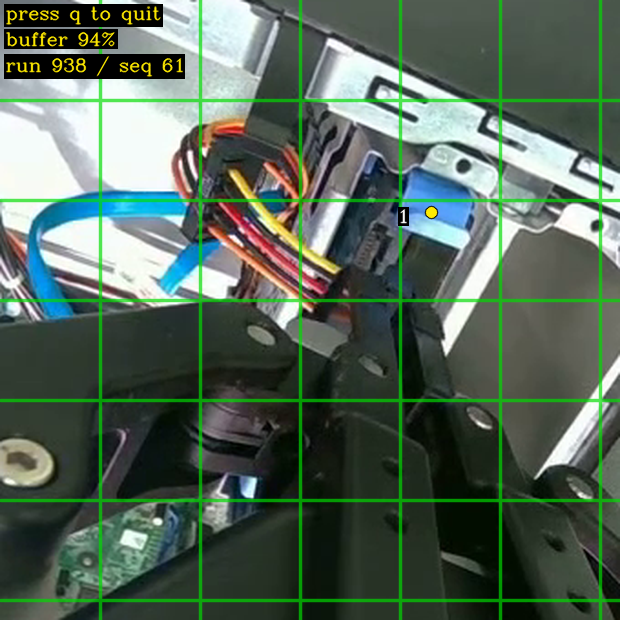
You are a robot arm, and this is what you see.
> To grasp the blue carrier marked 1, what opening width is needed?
16 millimetres
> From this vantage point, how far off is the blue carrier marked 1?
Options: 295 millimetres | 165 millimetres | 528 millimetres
165 millimetres
